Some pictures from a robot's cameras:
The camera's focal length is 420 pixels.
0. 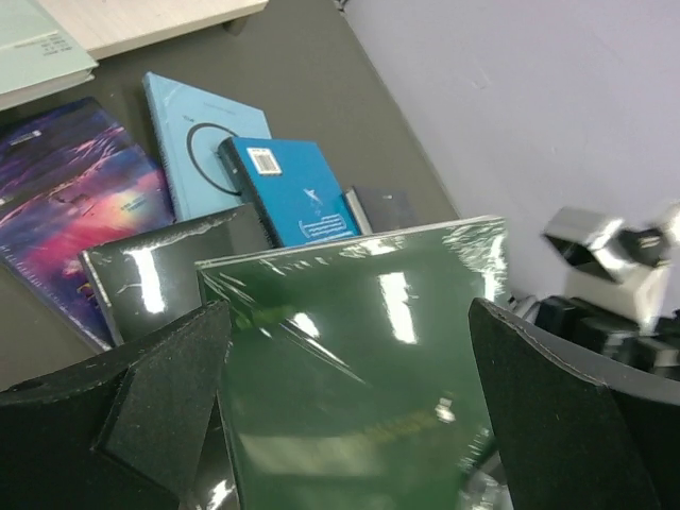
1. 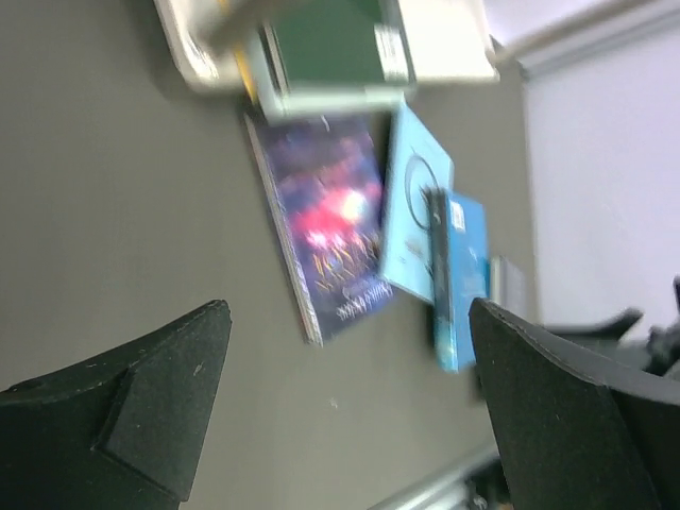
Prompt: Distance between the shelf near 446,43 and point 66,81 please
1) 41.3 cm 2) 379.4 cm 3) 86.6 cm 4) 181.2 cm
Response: 1

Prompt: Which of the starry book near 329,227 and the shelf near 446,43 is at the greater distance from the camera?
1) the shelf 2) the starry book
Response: 1

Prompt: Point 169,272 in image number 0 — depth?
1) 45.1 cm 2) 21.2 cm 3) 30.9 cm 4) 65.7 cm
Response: 3

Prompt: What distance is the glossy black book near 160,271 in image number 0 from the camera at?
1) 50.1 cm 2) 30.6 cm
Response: 2

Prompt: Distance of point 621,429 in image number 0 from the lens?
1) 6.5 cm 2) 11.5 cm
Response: 1

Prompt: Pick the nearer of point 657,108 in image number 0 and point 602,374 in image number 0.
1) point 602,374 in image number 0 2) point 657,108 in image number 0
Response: 1

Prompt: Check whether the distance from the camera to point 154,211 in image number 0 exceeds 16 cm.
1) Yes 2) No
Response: 1

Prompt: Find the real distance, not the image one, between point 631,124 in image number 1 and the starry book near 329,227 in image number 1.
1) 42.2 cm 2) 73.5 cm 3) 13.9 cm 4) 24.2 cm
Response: 2

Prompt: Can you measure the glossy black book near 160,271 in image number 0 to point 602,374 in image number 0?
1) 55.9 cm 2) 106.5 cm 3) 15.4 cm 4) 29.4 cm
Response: 4

